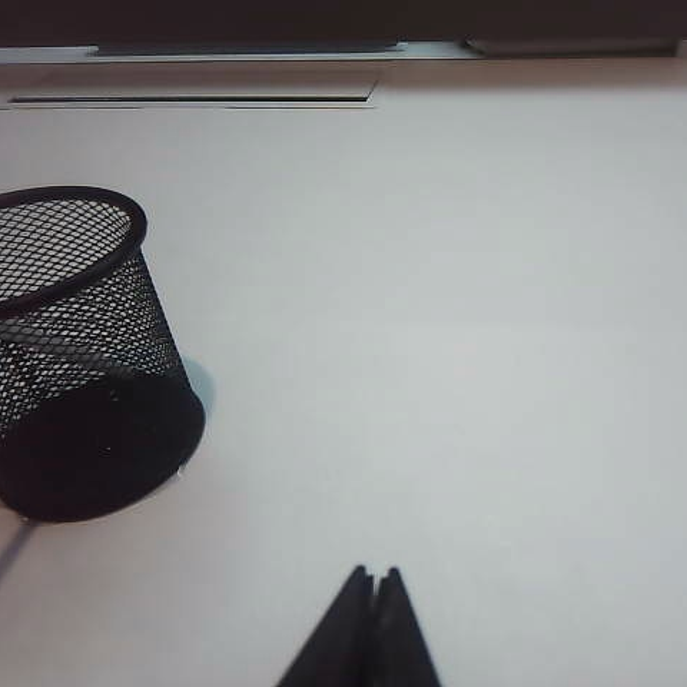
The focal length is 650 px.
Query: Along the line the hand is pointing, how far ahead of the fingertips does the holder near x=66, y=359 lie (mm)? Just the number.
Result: 129
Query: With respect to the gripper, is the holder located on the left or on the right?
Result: left
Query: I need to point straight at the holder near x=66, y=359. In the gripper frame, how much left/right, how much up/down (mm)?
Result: left by 126; down by 45
